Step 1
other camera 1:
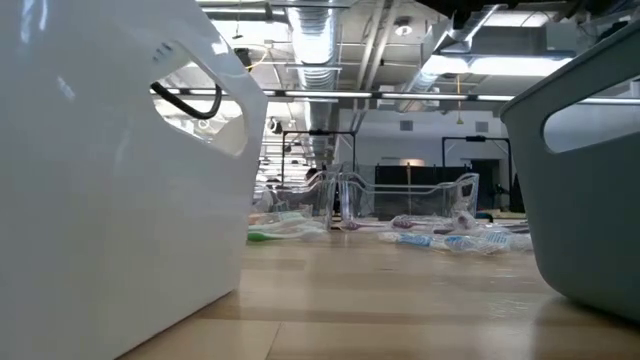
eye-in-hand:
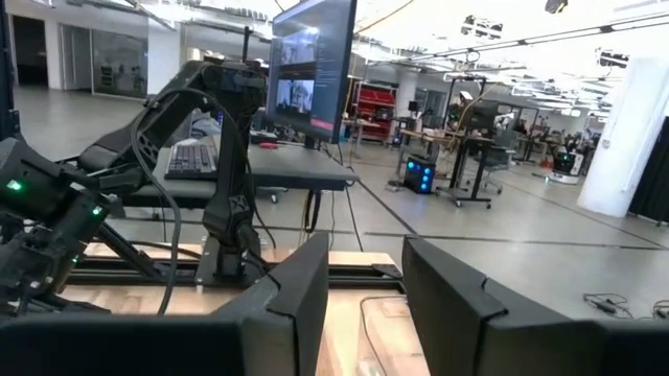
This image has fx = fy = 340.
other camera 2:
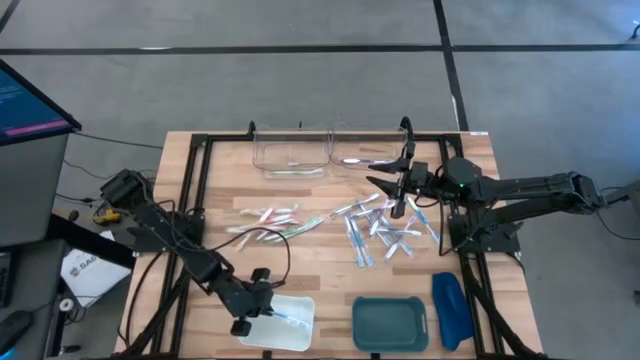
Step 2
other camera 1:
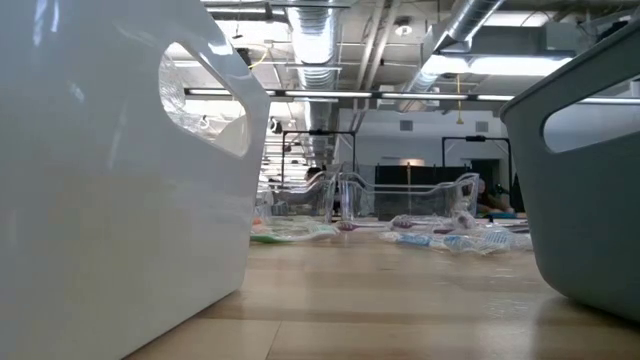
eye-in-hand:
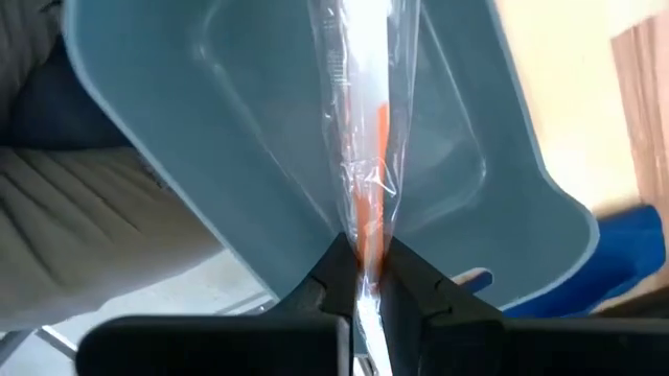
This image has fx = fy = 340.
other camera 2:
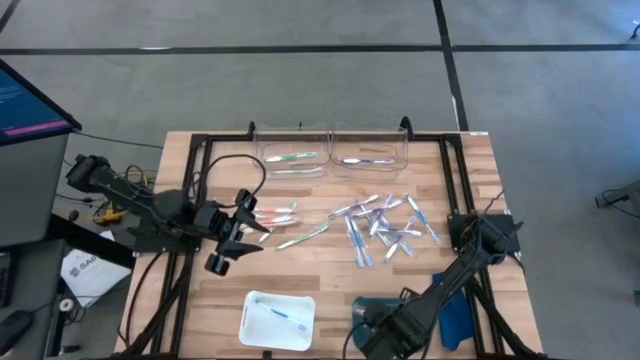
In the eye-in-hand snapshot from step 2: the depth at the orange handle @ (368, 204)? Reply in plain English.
I'd say 8.8 centimeters.
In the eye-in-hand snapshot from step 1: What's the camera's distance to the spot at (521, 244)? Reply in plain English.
364.7 centimeters or so.
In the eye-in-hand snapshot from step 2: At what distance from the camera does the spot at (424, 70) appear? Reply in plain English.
Maybe 18.8 centimeters.
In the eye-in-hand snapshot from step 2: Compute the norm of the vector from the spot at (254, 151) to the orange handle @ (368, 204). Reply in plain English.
About 12.4 centimeters.
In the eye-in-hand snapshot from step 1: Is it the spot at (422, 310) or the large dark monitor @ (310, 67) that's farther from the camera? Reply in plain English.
That would be the large dark monitor @ (310, 67).
